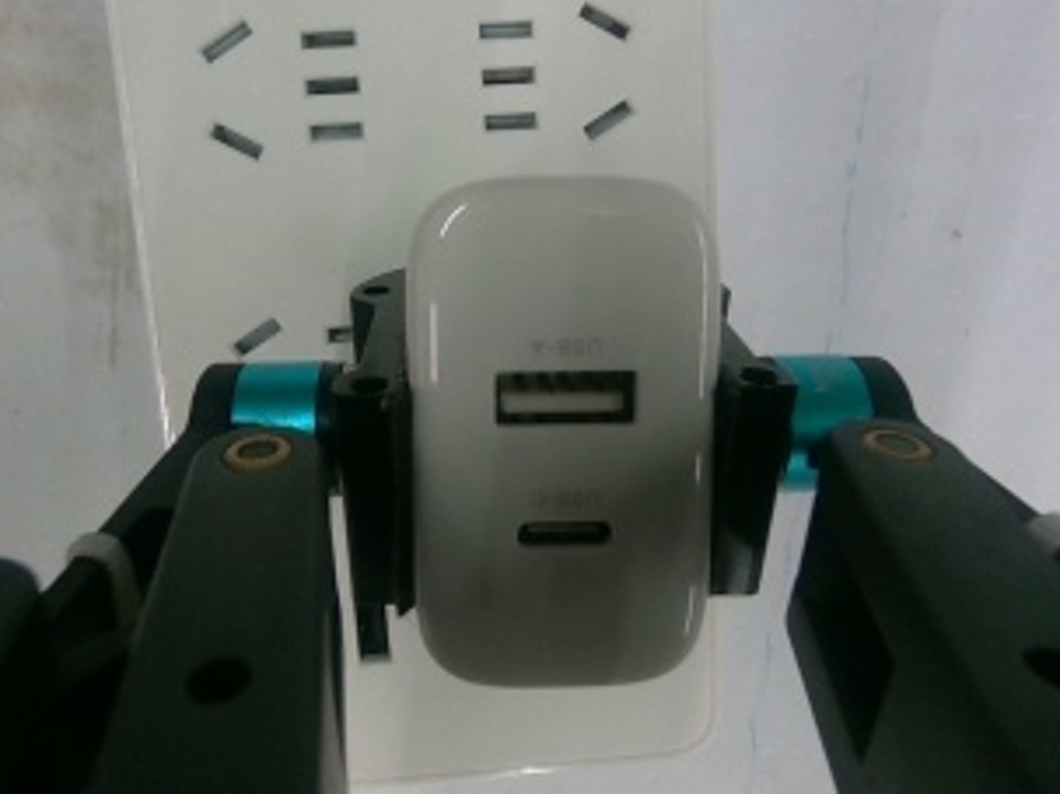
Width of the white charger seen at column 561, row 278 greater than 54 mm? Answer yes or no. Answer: No
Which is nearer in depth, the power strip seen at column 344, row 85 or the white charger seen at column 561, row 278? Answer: The white charger
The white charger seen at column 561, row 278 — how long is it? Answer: Roughly 46 mm
